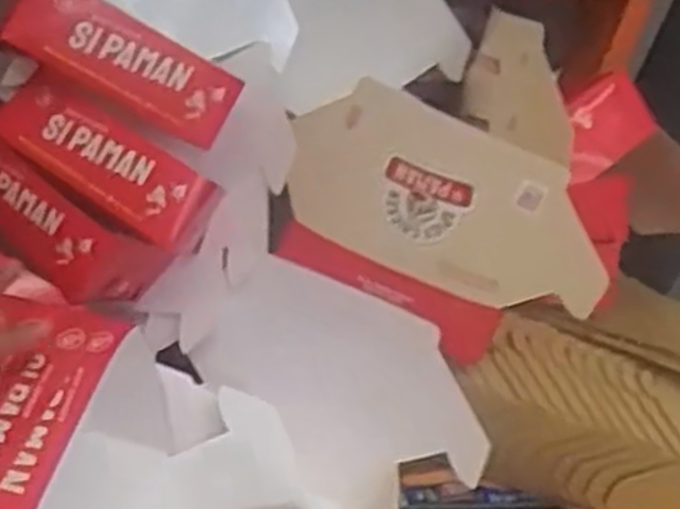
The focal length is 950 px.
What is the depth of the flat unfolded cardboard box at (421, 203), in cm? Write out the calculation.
Opposite edges: (293, 133), (609, 282)
Actual size ≈ 26.2 cm
Size in the image = √((609 − 293)² + (282 − 133)²) = 349 px
Depth = focal length × actual size ÷ size in the image = 950 × 26.2 ÷ 349 = 71.3 cm
